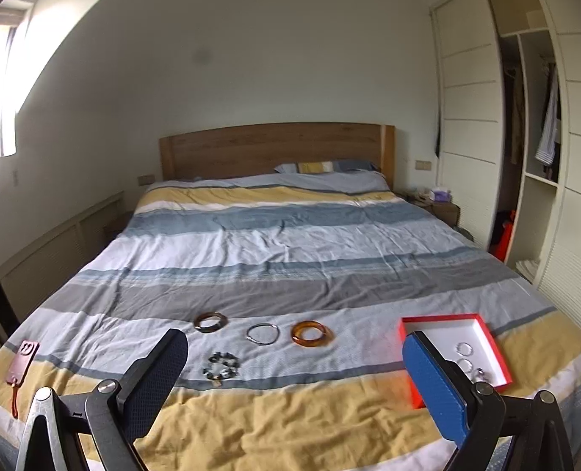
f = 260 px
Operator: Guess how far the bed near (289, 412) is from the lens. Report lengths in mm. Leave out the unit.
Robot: 340
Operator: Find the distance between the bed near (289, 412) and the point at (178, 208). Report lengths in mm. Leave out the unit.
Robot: 1335
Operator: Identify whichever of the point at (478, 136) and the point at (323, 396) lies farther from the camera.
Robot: point at (478, 136)
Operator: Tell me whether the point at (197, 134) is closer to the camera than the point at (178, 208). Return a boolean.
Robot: False
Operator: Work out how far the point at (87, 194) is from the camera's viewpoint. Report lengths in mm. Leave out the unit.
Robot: 1454
